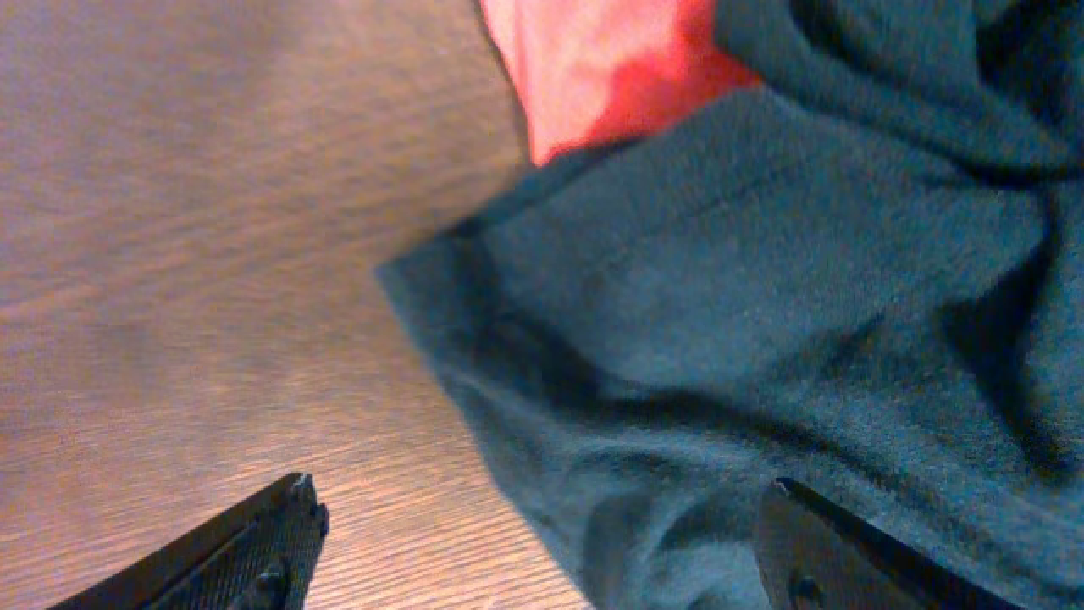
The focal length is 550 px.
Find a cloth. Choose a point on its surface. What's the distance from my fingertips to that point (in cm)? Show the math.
Where the fingertips would meet: pixel (535, 505), depth ~ 9.5 cm
Cloth: pixel (615, 61), depth ~ 14.6 cm
Forward = object depth - fingertip depth = 14.6 - 9.5 = 5.1 cm
Right of the fingertips ~ 2.1 cm
Down from the fingertips ~ -9.9 cm
Total distance = sqrt(forward**2 + right**2 + down**2) = sqrt(5.1**2 + 2.1**2 + (-9.9)**2) = 11.3 cm
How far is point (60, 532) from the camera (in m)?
0.158
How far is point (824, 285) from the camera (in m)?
0.126
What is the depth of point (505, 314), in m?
0.153
